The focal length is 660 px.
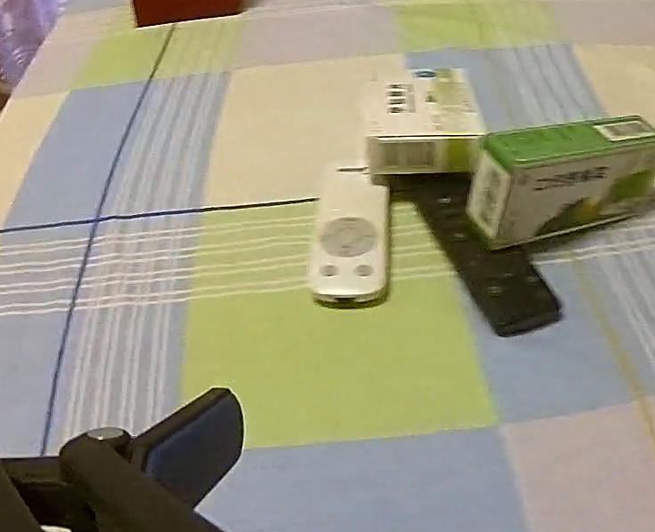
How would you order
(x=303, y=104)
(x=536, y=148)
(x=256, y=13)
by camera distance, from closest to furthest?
1. (x=536, y=148)
2. (x=303, y=104)
3. (x=256, y=13)

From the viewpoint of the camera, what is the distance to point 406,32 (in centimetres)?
55.5

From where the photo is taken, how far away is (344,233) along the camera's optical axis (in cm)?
36.5

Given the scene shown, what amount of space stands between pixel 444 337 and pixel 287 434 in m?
0.092

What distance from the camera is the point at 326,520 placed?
26.4 cm

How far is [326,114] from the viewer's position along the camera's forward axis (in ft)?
1.553

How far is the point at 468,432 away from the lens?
11.27 inches

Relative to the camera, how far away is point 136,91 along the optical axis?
1.712 feet

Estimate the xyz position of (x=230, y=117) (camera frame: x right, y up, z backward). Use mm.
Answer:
(-74, 108, -481)

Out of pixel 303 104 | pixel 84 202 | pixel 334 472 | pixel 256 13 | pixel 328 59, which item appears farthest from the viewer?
pixel 256 13

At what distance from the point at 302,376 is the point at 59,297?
0.523 feet

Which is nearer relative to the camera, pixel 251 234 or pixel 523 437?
pixel 523 437

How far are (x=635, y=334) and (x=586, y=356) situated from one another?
3.2 cm

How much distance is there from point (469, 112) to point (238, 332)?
7.56 inches

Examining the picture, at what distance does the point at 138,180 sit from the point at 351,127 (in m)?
0.152

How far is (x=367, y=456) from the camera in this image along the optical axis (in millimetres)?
284

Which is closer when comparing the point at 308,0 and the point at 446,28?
the point at 446,28

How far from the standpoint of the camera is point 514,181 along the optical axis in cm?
31.4

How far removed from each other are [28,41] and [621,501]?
1766mm

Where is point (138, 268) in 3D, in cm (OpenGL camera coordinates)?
(-11.3, -0.2, -38.2)

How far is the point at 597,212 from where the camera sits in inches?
13.98

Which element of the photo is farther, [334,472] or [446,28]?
[446,28]

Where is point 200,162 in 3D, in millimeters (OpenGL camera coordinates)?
(-89, 70, -448)
